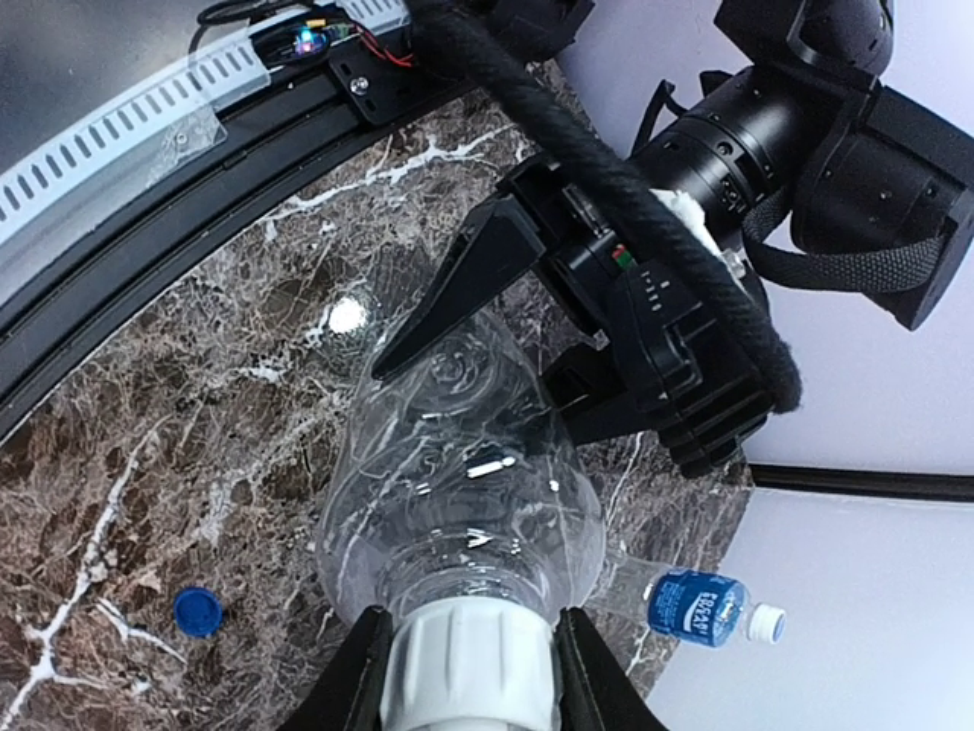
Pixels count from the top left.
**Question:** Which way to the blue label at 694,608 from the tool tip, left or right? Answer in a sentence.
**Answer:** With respect to the fingers, the blue label at 694,608 is located on the right.

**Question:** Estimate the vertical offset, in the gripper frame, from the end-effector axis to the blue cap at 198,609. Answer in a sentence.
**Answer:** The TCP, moving up or down in the gripper frame to center on the blue cap at 198,609, needs to go 17.2 cm down.

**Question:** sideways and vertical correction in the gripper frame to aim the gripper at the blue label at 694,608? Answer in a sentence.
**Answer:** The alignment correction needed for the blue label at 694,608 in gripper coordinates is 18.1 cm right and 25.0 cm down.

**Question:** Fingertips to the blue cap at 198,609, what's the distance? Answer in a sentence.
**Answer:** Measured from the fingertips, the blue cap at 198,609 is 27.4 cm away.

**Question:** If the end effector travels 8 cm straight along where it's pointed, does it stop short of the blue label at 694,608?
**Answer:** Yes.

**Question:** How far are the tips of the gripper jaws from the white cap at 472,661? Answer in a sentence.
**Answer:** From the end effector fingertips to the white cap at 472,661 it is 2.1 cm.

